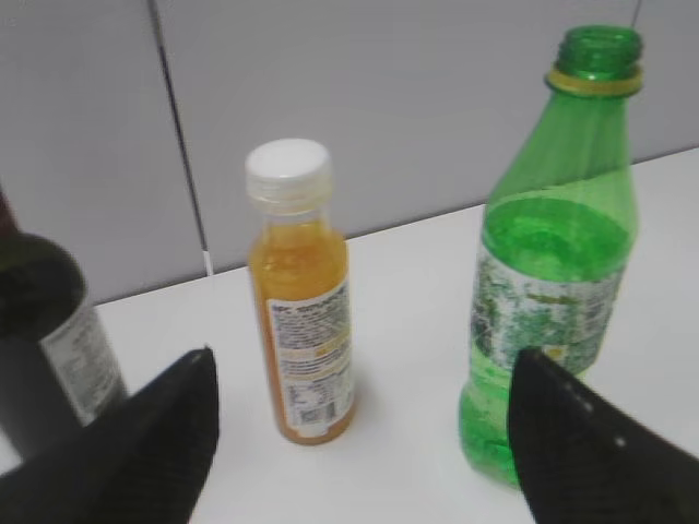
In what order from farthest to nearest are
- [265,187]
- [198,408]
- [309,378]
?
[309,378]
[265,187]
[198,408]

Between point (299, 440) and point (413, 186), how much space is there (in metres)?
0.284

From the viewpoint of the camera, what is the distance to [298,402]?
0.295 m

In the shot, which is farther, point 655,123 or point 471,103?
point 655,123

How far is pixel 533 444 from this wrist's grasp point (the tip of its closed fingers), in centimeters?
3.7

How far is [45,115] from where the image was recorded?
0.348m

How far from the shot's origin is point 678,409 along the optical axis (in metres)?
0.354

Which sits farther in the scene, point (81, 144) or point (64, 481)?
point (81, 144)

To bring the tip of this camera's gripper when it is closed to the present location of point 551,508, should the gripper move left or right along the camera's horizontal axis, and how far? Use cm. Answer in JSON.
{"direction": "right", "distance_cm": 3.4}

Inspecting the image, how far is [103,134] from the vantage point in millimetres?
370

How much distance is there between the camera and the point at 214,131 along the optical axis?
0.402 meters

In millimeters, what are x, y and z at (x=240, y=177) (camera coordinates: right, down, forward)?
(-90, -56, 432)

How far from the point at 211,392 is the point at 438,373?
254 mm

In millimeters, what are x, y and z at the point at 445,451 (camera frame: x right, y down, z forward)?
(51, 114, 301)

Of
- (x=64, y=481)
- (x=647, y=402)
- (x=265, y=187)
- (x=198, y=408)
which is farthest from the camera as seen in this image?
(x=647, y=402)

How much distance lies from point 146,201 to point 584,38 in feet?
1.081

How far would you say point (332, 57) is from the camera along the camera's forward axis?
0.408 meters

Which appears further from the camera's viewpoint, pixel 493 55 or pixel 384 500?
pixel 493 55

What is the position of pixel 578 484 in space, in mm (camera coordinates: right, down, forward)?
(37, 39, 88)

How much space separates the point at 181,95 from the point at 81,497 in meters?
0.351

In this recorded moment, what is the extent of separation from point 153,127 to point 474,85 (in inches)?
10.85

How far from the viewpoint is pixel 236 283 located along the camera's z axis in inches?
16.49

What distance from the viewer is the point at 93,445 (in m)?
0.079

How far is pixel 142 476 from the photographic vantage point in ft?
0.270

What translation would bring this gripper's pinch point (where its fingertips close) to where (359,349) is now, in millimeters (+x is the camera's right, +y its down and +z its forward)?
(2, 38, 244)

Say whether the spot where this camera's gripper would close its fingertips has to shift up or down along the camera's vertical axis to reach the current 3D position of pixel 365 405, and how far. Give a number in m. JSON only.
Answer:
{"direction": "down", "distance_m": 0.064}

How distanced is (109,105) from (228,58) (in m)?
0.086
